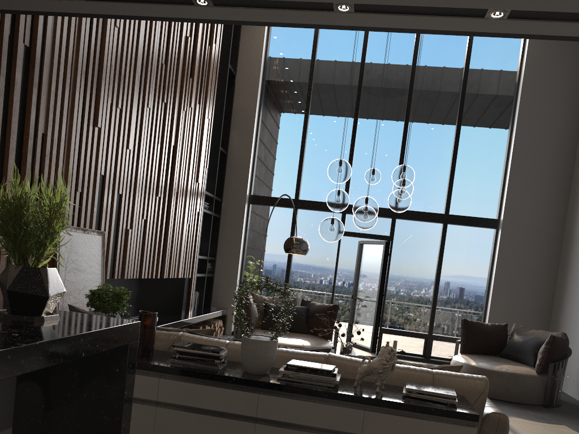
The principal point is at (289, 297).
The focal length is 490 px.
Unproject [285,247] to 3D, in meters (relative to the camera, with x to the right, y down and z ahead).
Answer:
(-0.05, -0.61, 6.04)

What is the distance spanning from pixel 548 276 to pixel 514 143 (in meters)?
2.20

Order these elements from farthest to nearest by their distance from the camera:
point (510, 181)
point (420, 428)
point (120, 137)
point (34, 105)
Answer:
point (510, 181) → point (120, 137) → point (34, 105) → point (420, 428)

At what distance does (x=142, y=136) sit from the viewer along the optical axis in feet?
16.8

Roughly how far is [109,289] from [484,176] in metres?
7.12

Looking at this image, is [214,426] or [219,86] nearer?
[214,426]

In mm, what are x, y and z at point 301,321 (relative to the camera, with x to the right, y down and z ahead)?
(164, 343, 6982)

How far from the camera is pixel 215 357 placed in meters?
2.85

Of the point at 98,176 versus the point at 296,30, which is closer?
the point at 98,176

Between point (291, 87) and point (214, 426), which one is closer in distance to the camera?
point (214, 426)

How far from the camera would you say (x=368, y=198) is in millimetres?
4521

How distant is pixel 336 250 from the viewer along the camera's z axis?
8719 mm

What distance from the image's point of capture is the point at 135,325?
1.24m

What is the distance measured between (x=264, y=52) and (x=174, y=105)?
11.7 feet

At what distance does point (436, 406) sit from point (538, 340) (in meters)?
4.67

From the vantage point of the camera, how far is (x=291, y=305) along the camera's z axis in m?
2.86

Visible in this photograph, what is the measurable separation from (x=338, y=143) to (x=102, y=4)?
6.28 meters

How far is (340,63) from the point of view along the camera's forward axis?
337 inches

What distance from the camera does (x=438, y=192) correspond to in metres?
8.42

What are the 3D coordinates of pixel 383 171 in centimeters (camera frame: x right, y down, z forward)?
(162, -218, 854)

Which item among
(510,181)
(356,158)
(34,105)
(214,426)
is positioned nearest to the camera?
(214,426)

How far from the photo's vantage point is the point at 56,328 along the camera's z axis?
40.3 inches

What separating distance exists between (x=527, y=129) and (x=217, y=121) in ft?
16.4
